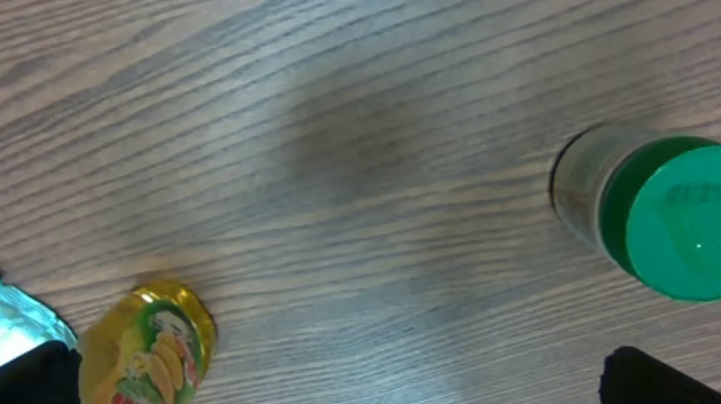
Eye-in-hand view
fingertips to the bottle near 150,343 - 18.3 cm
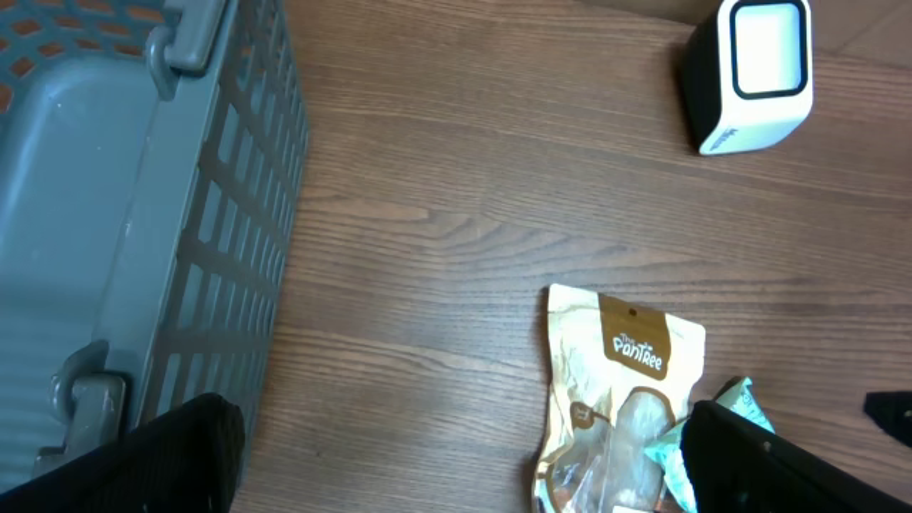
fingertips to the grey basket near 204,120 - 13.8 cm
